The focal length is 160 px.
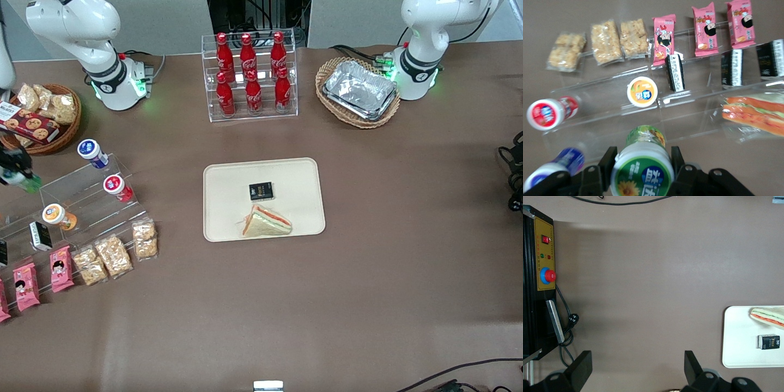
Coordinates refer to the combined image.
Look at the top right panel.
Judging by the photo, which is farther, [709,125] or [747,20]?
[709,125]

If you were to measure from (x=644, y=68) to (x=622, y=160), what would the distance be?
34.2 cm

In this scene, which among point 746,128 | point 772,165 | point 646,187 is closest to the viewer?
point 646,187

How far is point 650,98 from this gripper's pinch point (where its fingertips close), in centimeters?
13.9

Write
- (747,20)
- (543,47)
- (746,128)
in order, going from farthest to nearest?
(543,47) → (747,20) → (746,128)

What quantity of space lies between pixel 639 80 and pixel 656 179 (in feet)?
0.603

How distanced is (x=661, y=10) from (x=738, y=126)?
35.4 cm

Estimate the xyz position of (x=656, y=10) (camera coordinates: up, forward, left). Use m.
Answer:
(0.242, 0.430, -0.005)

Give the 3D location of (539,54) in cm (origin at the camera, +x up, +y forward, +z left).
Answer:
(11.9, 42.7, 31.9)

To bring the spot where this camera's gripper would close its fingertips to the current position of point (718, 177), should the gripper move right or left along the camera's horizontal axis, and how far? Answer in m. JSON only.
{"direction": "right", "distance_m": 0.048}

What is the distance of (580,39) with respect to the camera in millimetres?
405

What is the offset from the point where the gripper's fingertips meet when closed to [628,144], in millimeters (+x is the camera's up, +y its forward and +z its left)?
(8, 1, 17)

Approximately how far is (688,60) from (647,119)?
206 millimetres

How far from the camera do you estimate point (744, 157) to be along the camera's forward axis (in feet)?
1.601

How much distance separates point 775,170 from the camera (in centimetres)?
49.8

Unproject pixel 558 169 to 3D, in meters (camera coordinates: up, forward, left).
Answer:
(-0.108, 0.237, 0.147)

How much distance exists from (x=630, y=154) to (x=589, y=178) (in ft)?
0.130

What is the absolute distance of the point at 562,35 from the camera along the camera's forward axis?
1.328ft

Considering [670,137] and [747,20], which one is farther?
[670,137]

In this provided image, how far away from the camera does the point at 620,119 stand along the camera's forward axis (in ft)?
1.488

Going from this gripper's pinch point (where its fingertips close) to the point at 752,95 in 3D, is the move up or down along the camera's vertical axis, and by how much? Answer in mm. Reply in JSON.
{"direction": "up", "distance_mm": 58}

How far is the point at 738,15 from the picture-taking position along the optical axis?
0.376 meters

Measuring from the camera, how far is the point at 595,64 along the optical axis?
436mm

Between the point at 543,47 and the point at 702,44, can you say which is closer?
the point at 702,44

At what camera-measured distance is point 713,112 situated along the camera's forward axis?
0.464 metres

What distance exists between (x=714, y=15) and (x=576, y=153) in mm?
427

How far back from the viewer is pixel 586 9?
421mm
